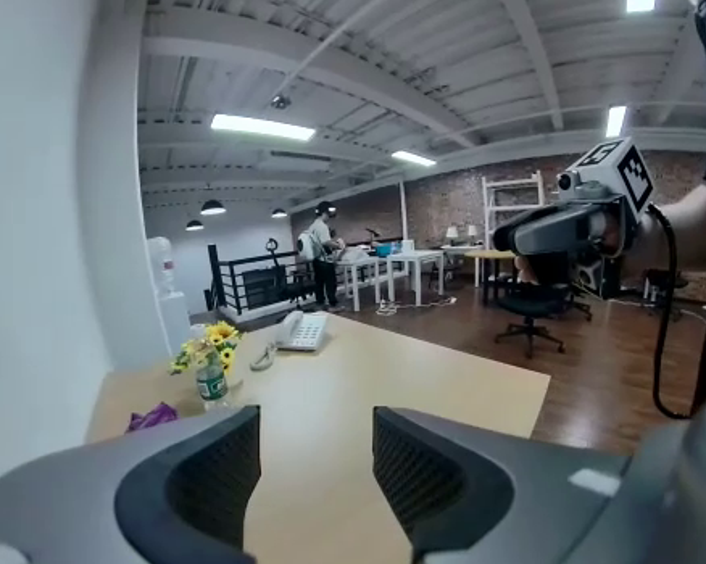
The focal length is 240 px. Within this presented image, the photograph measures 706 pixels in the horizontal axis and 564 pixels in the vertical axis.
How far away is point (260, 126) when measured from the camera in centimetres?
213.2

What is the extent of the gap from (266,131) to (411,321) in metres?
2.83

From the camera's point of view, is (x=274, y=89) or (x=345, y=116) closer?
(x=274, y=89)

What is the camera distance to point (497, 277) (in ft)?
12.26

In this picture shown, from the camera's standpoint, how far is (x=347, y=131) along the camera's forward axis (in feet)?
12.80

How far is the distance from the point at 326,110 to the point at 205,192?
372.6 cm

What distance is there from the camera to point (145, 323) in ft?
2.97

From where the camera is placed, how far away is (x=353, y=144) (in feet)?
14.77

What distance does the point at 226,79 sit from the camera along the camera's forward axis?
192.3 centimetres

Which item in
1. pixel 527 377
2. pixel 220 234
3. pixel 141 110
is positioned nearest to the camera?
pixel 527 377

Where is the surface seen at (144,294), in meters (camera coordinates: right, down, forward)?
(-0.980, 0.046, 0.900)

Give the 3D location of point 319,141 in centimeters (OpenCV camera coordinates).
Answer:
(-52.4, -251.6, 399.4)

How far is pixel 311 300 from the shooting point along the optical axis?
147.13 inches

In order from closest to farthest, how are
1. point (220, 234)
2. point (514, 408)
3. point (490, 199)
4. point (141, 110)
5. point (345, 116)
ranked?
point (514, 408), point (141, 110), point (345, 116), point (490, 199), point (220, 234)

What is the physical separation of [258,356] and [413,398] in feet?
1.69

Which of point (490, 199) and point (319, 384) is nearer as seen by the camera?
point (319, 384)

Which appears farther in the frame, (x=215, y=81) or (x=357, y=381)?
(x=215, y=81)

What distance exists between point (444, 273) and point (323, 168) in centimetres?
326.4

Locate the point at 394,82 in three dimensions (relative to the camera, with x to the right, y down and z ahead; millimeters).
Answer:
(533, -2262, 2387)

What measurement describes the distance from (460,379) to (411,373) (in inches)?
5.06

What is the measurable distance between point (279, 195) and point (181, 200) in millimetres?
2403

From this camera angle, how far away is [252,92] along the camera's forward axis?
7.456 ft

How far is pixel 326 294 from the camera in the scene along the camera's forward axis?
369.1 centimetres
